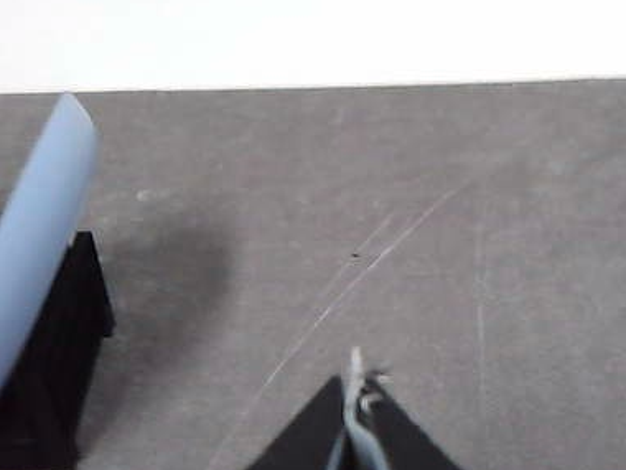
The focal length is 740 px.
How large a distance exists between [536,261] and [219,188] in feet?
0.88

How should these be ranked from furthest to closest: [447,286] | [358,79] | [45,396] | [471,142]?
[358,79]
[471,142]
[447,286]
[45,396]

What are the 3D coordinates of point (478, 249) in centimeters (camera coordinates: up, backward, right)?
(-1.1, -56.4, 12.7)

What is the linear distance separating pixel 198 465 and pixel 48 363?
3.88 inches

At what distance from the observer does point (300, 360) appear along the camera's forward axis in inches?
18.73

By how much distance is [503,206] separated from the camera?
0.61 metres

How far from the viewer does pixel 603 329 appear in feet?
1.61

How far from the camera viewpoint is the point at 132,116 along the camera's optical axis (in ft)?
2.43

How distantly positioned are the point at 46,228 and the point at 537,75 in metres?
0.62

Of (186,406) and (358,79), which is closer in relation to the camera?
(186,406)

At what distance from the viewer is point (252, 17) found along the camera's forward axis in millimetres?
754

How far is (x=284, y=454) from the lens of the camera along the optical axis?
97 mm

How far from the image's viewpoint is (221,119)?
734 millimetres

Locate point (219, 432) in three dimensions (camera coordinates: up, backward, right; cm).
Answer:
(-11.4, -43.0, -5.4)

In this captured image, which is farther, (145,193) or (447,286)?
(145,193)

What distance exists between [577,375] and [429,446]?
39.6 centimetres

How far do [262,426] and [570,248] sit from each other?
28.2cm

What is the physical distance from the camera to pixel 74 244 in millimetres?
449

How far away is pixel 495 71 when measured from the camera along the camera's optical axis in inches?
31.33

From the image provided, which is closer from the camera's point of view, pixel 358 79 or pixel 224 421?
pixel 224 421

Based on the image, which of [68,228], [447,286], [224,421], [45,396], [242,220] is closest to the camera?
[68,228]

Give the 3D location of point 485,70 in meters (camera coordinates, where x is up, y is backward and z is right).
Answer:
(0.177, -0.794, 0.185)

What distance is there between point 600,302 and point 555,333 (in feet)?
0.16
